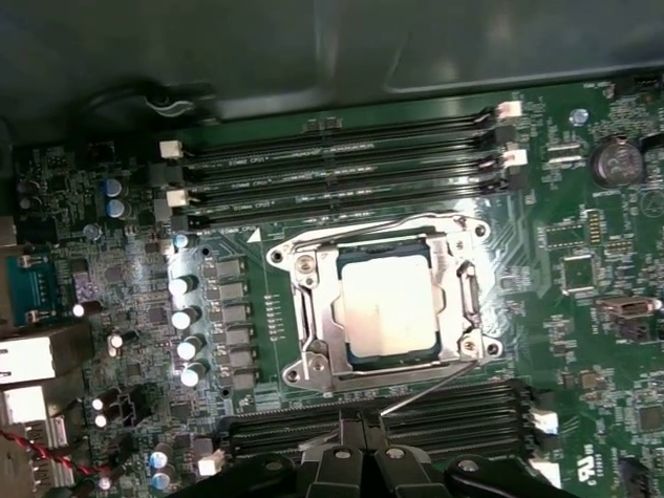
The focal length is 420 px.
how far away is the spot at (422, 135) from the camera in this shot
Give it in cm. roughly 19 cm
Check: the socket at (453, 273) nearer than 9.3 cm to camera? no
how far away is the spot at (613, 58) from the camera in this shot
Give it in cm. roughly 18 cm
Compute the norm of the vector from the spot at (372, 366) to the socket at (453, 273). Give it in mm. roughly 56 mm
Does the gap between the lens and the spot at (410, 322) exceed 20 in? no
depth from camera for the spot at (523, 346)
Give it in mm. roughly 195 mm
